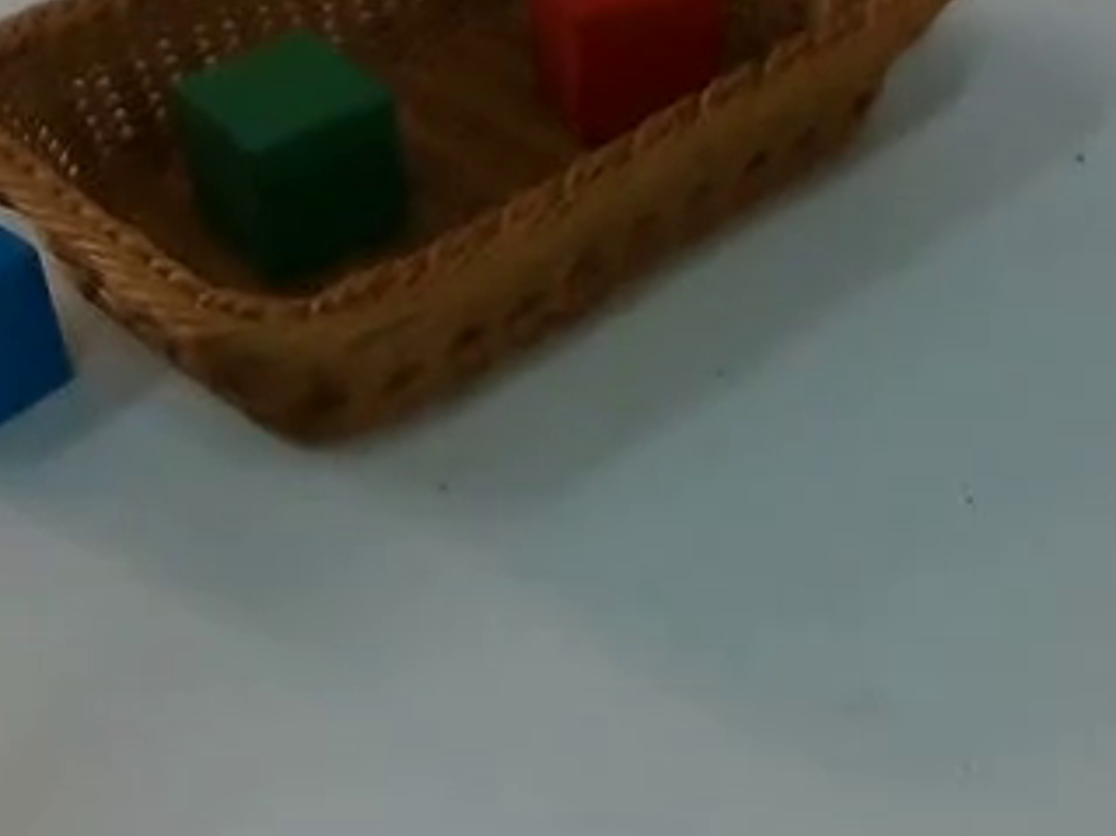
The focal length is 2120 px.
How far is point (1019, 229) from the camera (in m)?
0.666
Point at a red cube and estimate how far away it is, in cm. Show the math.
Pixel: (627, 5)
Opposite edges: (537, 49), (724, 2)
Size in pixels = √((724 − 537)² + (49 − 2)²) = 193 px
Actual size ≈ 6.1 cm
Depth = focal length × actual size ÷ size in pixels = 2120 × 6.1 ÷ 193 = 67.0 cm
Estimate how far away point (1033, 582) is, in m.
0.559
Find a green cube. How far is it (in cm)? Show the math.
Pixel: (285, 127)
Opposite edges: (254, 49), (339, 259)
Size in pixels = √((339 − 254)² + (259 − 49)²) = 227 px
Actual size ≈ 6.7 cm
Depth = focal length × actual size ÷ size in pixels = 2120 × 6.7 ÷ 227 = 62.6 cm
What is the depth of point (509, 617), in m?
0.559
